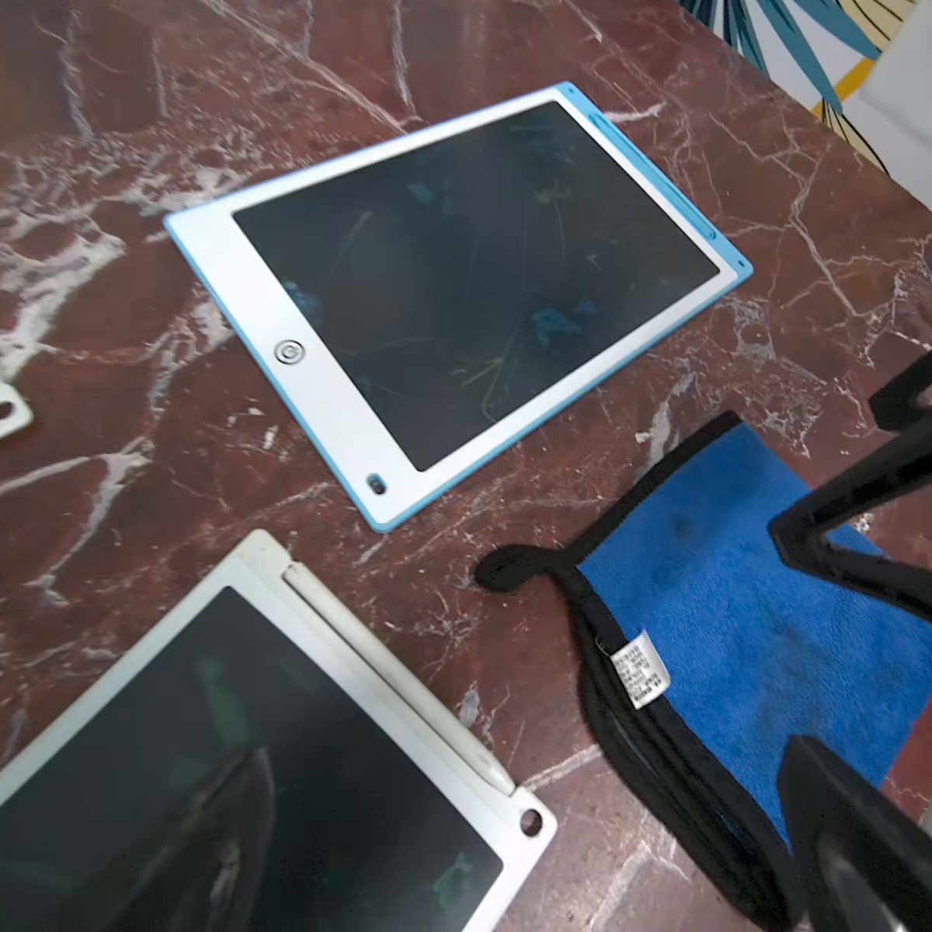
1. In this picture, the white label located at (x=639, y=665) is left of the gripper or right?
I'd say right.
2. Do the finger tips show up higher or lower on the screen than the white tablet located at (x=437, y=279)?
The finger tips are lower in the image.
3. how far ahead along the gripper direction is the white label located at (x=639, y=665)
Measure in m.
About 0.092 metres along the axis.
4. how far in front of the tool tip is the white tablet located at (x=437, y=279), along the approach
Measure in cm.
23.2 centimetres in the pointing direction.
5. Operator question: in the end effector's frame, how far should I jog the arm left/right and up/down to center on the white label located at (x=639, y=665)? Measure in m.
The gripper should go 0.046 metres right and 0.075 metres down.
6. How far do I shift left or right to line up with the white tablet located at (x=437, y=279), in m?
Roughly 0.048 metres left.
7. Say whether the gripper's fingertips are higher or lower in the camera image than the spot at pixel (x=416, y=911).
The gripper's fingertips are higher in the camera image.
